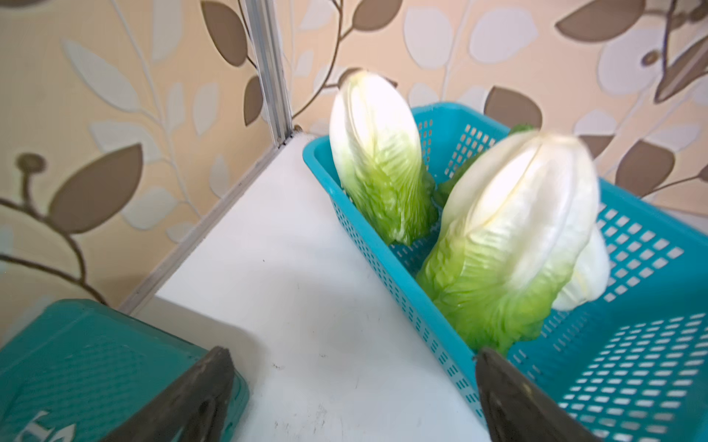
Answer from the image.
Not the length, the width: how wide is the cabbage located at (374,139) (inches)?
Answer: 3.7 in.
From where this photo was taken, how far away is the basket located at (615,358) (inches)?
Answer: 8.3 in.
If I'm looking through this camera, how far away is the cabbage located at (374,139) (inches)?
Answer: 9.8 in.
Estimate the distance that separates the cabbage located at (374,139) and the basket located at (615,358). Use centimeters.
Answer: 28.1 cm.
